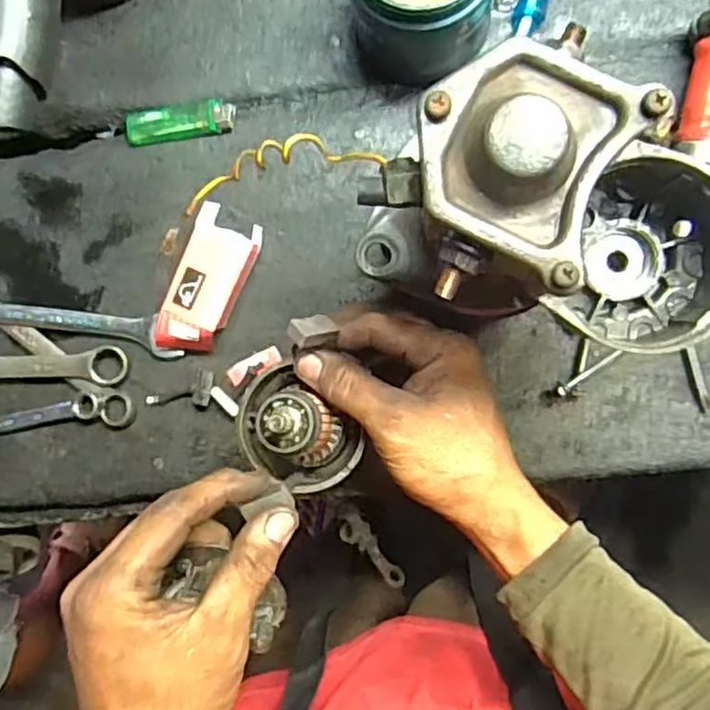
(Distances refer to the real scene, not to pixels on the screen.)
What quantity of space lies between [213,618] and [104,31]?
0.431m

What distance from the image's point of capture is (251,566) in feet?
1.069

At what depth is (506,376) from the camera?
0.492m

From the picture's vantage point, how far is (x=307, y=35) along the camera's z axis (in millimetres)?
496

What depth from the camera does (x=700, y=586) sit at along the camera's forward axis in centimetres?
131.2

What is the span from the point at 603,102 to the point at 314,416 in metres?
0.201

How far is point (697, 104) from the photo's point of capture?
0.443 metres

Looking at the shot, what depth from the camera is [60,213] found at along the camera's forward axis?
20.82 inches

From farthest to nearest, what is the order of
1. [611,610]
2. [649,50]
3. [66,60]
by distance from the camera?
[66,60] → [649,50] → [611,610]

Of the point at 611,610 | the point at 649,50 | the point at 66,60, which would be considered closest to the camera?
the point at 611,610

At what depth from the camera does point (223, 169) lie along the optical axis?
51.0 cm

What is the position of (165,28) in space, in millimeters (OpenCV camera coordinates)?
(-139, -242, 509)

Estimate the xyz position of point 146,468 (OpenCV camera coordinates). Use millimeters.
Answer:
(-153, 83, 523)

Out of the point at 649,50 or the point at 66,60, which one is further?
the point at 66,60

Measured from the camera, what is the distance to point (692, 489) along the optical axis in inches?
51.15

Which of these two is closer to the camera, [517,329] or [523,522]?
[523,522]

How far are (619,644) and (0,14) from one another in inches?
14.55

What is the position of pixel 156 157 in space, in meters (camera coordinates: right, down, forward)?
(-0.146, -0.147, 0.513)

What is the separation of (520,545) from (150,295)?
320 millimetres

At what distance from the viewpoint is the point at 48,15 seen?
27.4 centimetres

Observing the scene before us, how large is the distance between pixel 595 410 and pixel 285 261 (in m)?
0.244

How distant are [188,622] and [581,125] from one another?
256mm

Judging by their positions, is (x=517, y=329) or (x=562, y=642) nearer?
(x=562, y=642)
